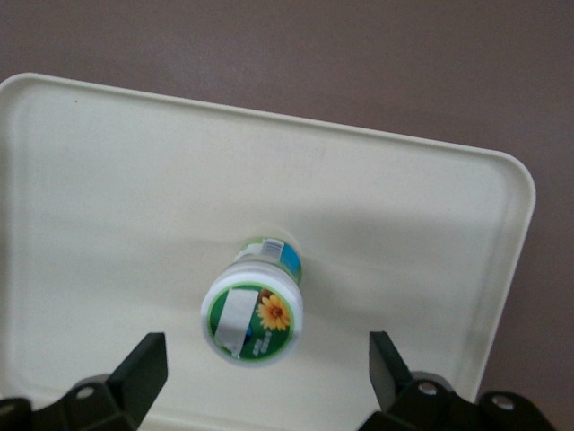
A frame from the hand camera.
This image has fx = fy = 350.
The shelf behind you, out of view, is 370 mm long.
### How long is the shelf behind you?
370 mm

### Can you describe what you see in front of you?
A small white container with a green label and a yellow-orange flower on its lid sits in a large off-white tray. The tray rests on a plain brownish surface. Two black gripper fingers reach in from the bottom corners of the view.

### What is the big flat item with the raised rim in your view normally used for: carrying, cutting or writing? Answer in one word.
Carrying

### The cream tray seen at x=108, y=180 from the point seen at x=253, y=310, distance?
Roughly 15.8 centimetres.

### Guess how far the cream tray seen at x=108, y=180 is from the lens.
Roughly 25.5 centimetres.

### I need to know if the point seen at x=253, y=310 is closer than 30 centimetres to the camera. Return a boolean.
True

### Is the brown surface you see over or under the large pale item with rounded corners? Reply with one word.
Under

